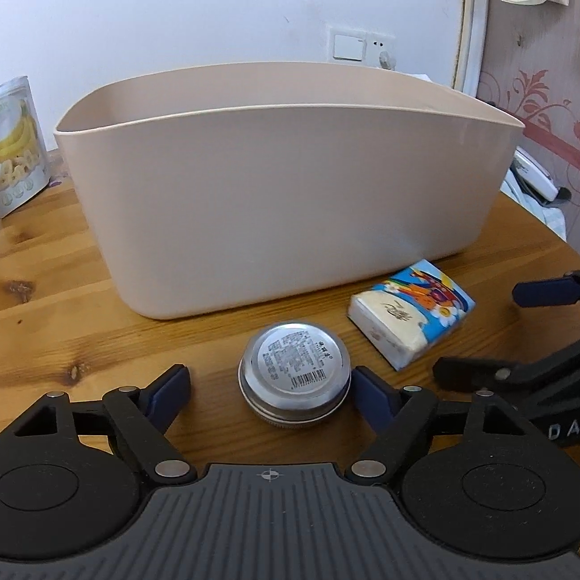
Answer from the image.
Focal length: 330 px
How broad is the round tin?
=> It measures about 4.6 centimeters.
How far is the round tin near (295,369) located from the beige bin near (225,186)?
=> Somewhere around 7.7 centimeters.
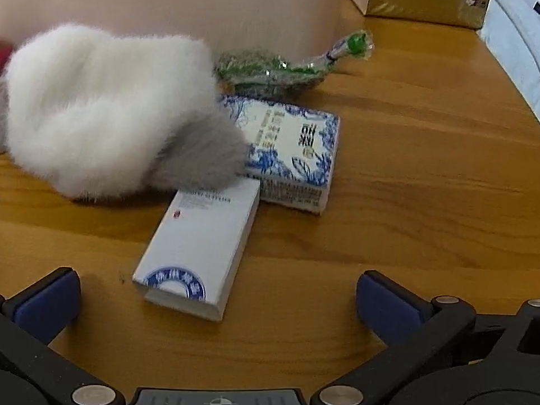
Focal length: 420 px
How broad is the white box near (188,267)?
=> It measures about 3.3 centimeters.
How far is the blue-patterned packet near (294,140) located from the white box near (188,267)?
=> Somewhere around 7.3 centimeters.
